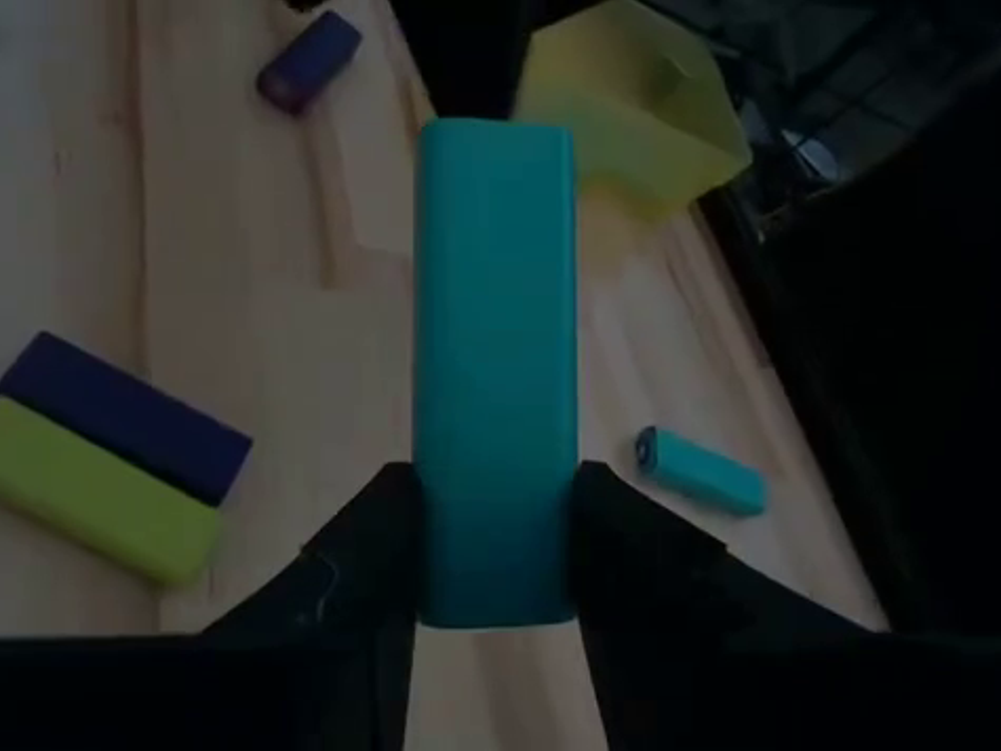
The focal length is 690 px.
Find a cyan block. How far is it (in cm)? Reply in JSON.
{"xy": [489, 353], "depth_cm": 9.9}
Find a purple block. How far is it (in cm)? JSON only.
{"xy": [127, 416], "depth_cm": 21.4}
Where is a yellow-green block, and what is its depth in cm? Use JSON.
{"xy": [81, 492], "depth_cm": 19.8}
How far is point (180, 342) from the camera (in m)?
0.250
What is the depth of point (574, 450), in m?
0.100
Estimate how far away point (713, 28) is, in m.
3.221
